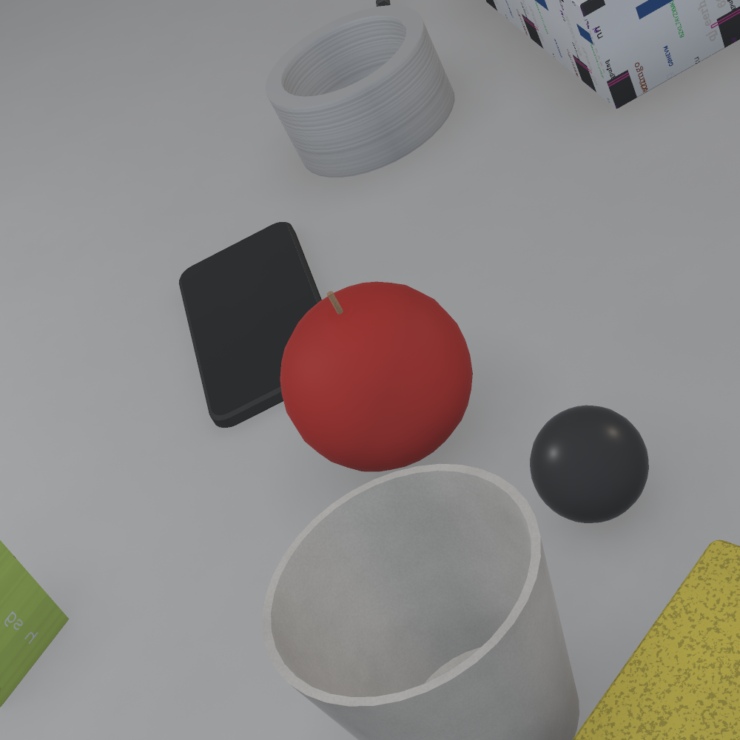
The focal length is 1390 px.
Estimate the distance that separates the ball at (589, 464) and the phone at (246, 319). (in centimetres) 25.6cm
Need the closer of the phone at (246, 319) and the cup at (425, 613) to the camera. the cup
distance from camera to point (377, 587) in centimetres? 47.0cm
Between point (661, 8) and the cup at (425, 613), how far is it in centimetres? 35.7cm
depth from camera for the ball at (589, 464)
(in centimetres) 48.6cm
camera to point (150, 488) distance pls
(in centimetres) 64.0cm
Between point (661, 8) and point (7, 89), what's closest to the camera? point (661, 8)
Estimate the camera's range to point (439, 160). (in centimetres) 74.5cm
